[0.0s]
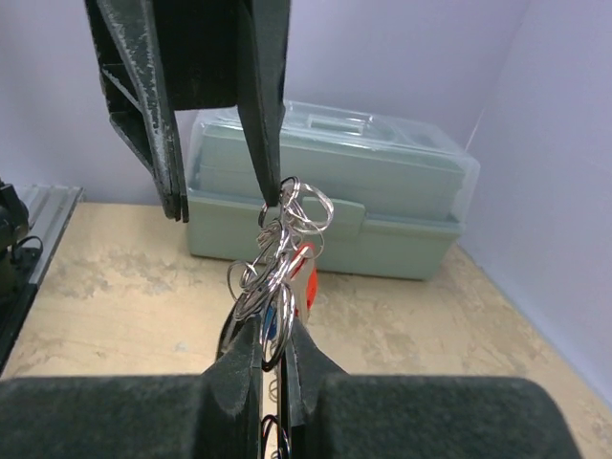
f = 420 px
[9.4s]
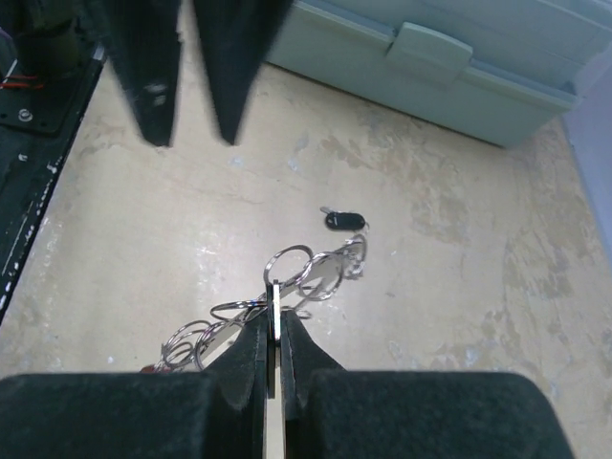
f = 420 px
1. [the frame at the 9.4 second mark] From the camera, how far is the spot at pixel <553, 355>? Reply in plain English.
The camera depth at the spot at pixel <553, 355> is 0.491 metres.
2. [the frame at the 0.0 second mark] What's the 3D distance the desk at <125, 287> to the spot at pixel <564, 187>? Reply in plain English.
Straight-line distance, the desk at <125, 287> to the spot at pixel <564, 187>: 0.664 metres.
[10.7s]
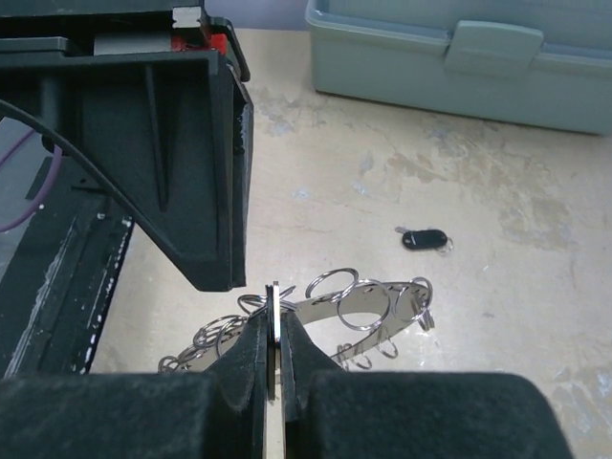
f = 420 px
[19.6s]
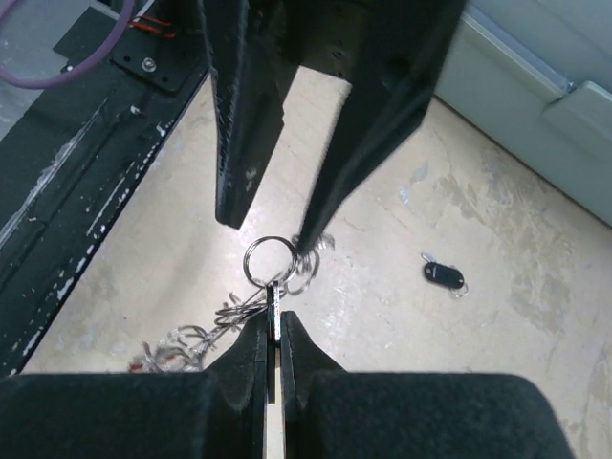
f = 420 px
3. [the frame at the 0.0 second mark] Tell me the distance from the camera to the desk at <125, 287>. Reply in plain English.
Looking through the camera, the desk at <125, 287> is about 0.546 metres away.
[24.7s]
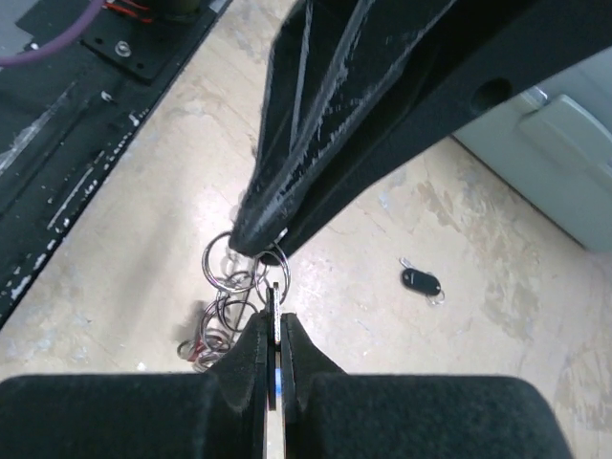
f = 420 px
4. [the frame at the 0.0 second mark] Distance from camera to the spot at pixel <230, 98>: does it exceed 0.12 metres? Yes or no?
Yes.
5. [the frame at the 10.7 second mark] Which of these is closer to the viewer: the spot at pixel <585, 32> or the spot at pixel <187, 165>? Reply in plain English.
Looking at the spot at pixel <585, 32> and the spot at pixel <187, 165>, what sits nearer the lens is the spot at pixel <187, 165>.
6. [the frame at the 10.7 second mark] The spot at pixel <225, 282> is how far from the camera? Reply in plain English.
The camera sees the spot at pixel <225, 282> at a depth of 0.145 metres.
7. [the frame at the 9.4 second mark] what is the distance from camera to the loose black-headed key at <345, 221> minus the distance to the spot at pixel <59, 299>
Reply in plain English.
Along the optical axis, the loose black-headed key at <345, 221> is offset behind the spot at pixel <59, 299> by 0.127 metres.
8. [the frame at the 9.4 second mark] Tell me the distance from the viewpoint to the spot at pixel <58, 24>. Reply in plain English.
The spot at pixel <58, 24> lies at roughly 0.407 metres from the camera.
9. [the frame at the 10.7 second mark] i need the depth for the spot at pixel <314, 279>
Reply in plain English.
The estimated depth of the spot at pixel <314, 279> from the camera is 0.423 metres.
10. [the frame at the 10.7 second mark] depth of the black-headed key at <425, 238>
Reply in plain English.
From where the picture was taken, the black-headed key at <425, 238> is about 0.454 metres away.
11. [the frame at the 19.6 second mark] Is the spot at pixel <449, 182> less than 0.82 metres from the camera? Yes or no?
Yes.
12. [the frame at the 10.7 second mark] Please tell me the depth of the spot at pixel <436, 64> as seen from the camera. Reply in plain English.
The range from the camera to the spot at pixel <436, 64> is 0.502 metres.
